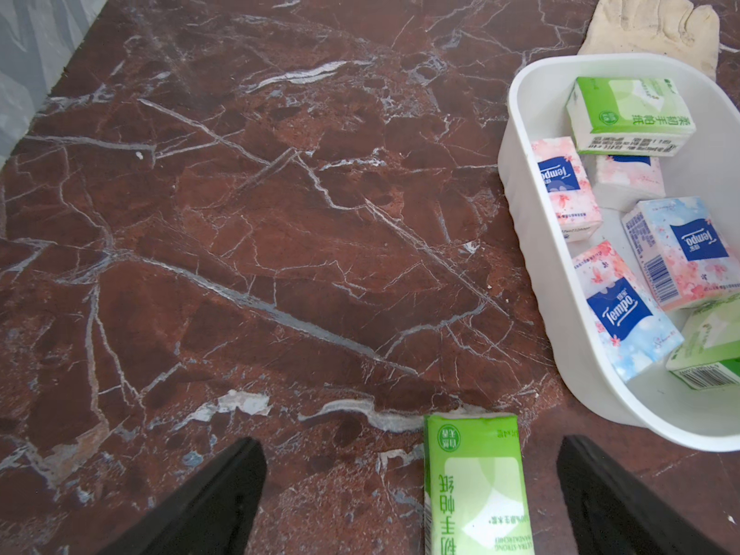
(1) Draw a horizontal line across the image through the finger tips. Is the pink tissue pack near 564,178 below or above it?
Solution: Above.
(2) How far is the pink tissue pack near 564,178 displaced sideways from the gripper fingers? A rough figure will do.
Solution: 11 centimetres to the right.
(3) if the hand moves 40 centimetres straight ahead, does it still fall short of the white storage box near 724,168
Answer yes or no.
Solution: No.
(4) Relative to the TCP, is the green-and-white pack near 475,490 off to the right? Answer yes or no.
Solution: Yes.
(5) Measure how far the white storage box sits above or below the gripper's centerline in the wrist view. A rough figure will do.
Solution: 5 centimetres up.
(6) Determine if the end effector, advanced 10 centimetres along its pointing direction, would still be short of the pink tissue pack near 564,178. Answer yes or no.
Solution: Yes.
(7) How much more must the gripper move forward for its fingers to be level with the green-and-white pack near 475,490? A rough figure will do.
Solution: 3 centimetres.
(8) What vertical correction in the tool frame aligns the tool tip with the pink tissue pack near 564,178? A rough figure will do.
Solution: 4 centimetres up.
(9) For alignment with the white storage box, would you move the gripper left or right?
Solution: Right.
